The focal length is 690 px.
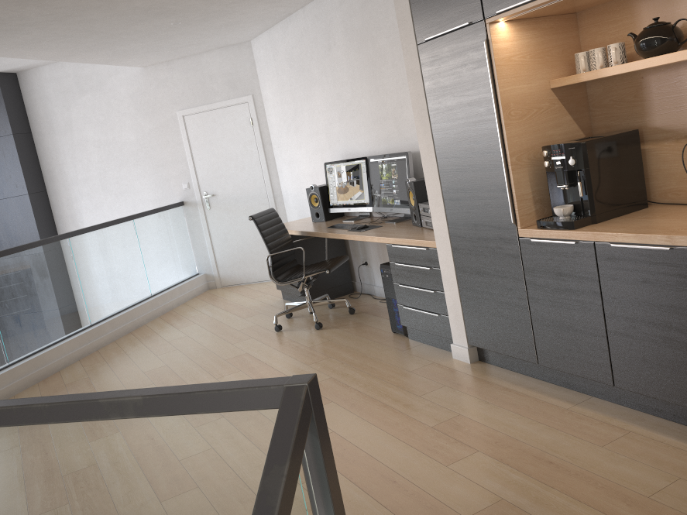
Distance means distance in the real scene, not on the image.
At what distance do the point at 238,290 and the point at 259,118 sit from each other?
6.47 feet

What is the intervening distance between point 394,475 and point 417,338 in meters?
1.83

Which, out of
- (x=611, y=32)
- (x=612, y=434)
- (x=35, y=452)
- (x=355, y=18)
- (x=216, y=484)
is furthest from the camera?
(x=355, y=18)

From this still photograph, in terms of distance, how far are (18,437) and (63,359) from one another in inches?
182

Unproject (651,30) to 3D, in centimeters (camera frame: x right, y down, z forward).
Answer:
(134, -99, 294)

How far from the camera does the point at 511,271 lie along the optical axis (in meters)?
3.60

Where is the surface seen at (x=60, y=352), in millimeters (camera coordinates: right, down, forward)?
(-2419, 812, 5949)

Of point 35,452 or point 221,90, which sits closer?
point 35,452

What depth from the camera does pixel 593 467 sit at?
2737 mm

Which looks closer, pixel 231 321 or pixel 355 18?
pixel 355 18

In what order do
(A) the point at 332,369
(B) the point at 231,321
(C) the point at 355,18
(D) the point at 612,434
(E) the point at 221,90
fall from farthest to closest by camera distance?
(E) the point at 221,90
(B) the point at 231,321
(C) the point at 355,18
(A) the point at 332,369
(D) the point at 612,434

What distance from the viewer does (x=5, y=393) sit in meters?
5.35

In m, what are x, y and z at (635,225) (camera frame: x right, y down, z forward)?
(1.29, -0.14, 2.99)

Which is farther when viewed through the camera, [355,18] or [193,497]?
[355,18]

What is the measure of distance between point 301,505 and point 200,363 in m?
4.10

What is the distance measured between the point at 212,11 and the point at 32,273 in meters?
2.68

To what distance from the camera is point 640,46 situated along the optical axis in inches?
117

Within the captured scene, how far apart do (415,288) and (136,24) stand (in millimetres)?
3271

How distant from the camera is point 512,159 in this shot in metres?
3.41

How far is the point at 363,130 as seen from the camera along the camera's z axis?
582 cm

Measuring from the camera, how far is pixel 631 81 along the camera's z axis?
3346 millimetres

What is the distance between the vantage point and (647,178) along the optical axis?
3410 mm

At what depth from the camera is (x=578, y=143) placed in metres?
3.15
